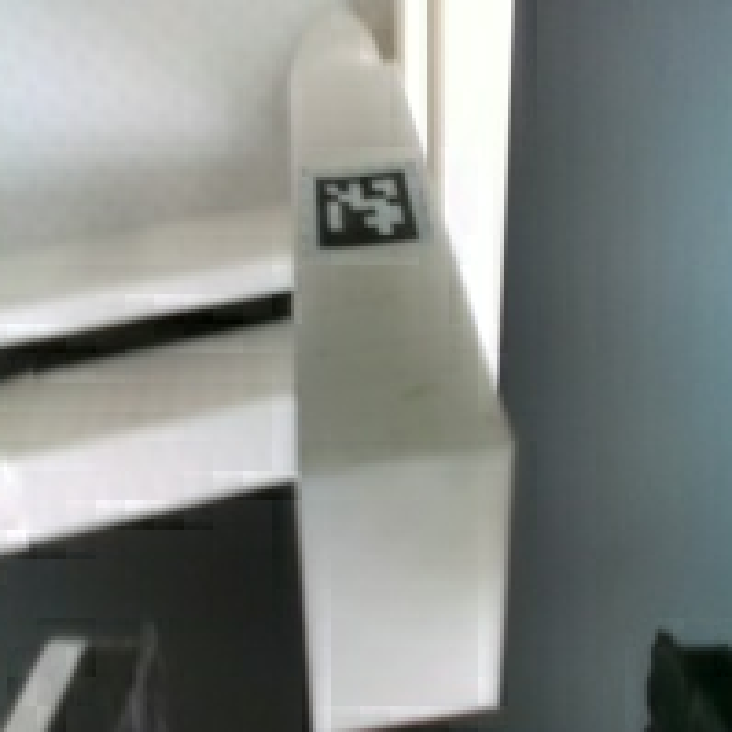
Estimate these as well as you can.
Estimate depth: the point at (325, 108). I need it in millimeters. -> That's 148 mm.
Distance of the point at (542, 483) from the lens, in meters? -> Maybe 0.267 m.
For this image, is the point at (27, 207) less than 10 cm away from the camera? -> No
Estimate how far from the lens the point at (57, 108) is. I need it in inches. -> Approximately 7.5 in.
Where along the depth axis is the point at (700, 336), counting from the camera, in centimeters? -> Looks like 25.4 cm.
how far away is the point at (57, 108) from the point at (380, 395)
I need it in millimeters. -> Straight line: 152 mm.
